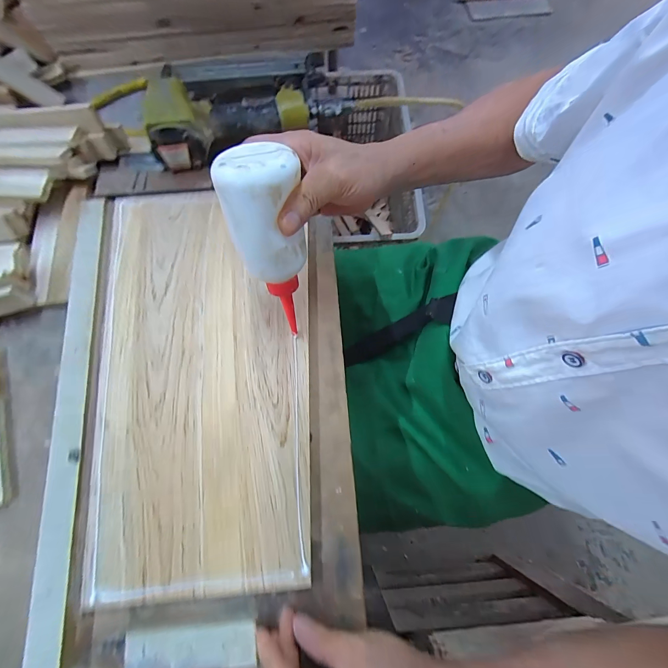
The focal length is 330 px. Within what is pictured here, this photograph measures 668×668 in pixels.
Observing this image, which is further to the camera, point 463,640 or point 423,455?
point 463,640

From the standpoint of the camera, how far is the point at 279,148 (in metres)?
0.229

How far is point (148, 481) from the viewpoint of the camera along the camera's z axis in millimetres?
306

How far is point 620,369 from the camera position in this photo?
0.607 feet

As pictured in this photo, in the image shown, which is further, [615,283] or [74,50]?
[74,50]

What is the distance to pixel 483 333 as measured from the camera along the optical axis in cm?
26.6

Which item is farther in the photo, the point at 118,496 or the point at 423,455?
the point at 423,455

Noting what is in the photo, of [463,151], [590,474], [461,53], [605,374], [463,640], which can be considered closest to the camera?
[605,374]

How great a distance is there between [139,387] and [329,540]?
239 mm

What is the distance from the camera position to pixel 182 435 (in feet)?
1.050

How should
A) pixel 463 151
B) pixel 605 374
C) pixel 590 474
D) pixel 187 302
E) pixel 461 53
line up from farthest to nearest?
pixel 461 53 → pixel 187 302 → pixel 463 151 → pixel 590 474 → pixel 605 374

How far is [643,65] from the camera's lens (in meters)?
0.177

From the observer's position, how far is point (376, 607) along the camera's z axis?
65.0 centimetres

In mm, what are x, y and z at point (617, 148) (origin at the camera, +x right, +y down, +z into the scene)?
(159, -104, 182)

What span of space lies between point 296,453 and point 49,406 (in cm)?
26.0

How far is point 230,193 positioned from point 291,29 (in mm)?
429

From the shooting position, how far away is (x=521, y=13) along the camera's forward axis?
60.36 inches

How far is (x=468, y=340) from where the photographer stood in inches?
11.28

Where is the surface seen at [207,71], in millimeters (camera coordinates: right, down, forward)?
(-169, -352, 438)

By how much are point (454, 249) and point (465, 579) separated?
812 mm

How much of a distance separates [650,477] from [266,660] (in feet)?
0.958

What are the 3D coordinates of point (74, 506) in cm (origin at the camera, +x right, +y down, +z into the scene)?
(-23.7, 15.8, 29.8)

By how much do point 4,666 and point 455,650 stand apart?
0.483 metres
